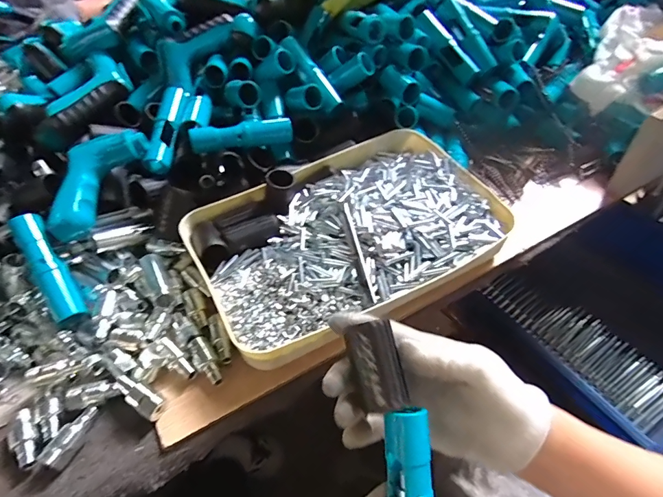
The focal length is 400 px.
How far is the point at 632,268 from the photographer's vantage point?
663mm

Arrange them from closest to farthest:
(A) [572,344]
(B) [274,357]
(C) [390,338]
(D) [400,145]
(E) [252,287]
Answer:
(C) [390,338] < (B) [274,357] < (E) [252,287] < (D) [400,145] < (A) [572,344]

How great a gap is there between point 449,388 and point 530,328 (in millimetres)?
465

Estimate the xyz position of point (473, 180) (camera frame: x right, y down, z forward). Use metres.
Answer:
(0.168, -0.080, 0.470)

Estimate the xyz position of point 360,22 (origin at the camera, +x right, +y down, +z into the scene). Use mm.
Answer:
(38, -294, 530)

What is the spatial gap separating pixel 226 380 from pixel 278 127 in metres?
0.298

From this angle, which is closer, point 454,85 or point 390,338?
point 390,338

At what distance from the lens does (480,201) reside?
0.453m

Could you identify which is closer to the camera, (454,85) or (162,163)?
(162,163)

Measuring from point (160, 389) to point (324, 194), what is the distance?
26.4 centimetres

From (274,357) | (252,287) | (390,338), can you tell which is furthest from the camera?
(252,287)

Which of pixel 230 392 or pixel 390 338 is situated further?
pixel 230 392

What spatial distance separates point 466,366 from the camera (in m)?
0.262

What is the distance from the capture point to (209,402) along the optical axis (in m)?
0.360

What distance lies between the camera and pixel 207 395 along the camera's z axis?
1.197 feet

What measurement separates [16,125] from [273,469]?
699 mm

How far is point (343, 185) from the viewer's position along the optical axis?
1.534 ft

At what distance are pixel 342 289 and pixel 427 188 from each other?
0.163 metres

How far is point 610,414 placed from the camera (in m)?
0.509

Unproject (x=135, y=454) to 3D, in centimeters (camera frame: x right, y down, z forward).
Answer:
(-17.0, 17.9, 33.8)

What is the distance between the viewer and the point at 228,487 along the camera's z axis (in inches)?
24.48

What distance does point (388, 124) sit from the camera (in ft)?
1.859

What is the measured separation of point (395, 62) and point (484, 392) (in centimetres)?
45.3
